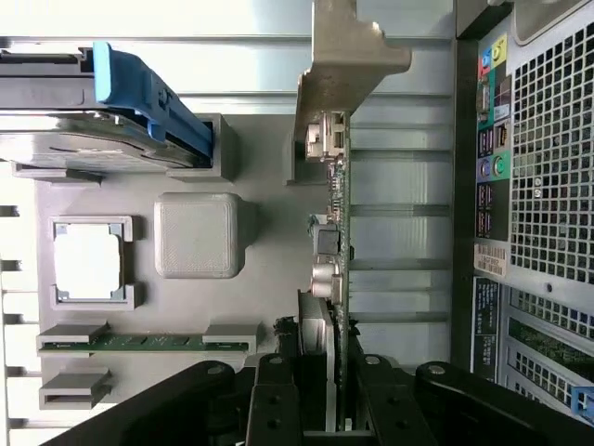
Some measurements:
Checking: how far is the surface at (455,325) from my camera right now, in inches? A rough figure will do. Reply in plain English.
The z-distance from the camera to the surface at (455,325) is 10 inches.
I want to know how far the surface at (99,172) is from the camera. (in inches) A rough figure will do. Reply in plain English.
Relative to the camera, the surface at (99,172) sits at a depth of 10 inches.
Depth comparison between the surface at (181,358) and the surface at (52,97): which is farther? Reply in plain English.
Ranking the surface at (181,358) and the surface at (52,97) by depth, the farther comes out as the surface at (181,358).
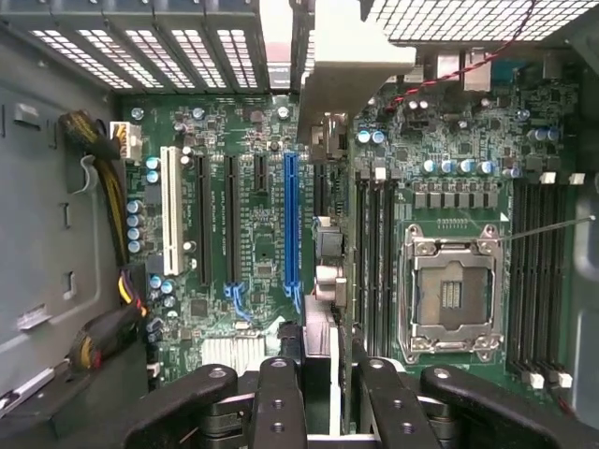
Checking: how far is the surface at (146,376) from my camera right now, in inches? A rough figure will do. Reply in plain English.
The z-distance from the camera to the surface at (146,376) is 10 inches.
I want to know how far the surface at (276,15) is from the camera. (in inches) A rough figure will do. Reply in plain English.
Relative to the camera, the surface at (276,15) sits at a depth of 6 inches.
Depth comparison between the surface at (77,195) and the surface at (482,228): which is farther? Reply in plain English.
Ranking the surface at (77,195) and the surface at (482,228) by depth, the farther comes out as the surface at (482,228).
